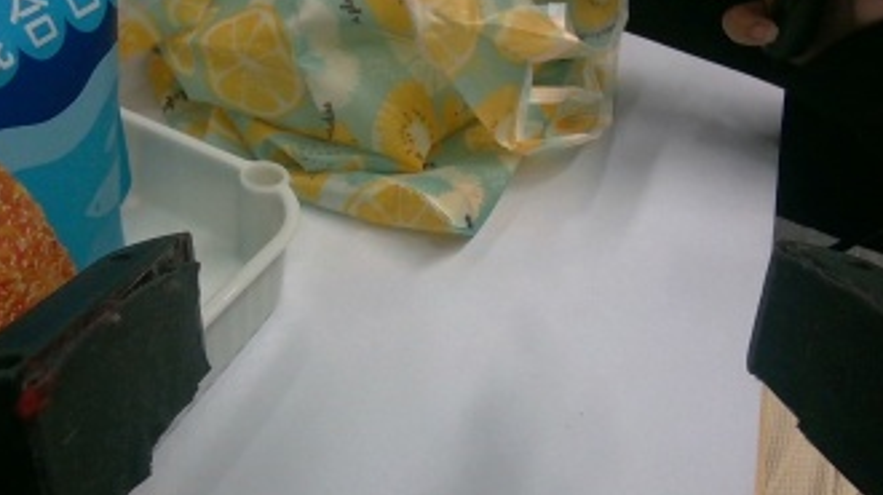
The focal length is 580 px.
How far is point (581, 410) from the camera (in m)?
0.20
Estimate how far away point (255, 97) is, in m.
0.23
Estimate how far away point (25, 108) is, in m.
0.12
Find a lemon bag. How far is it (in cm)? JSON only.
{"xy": [381, 52], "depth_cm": 23.1}
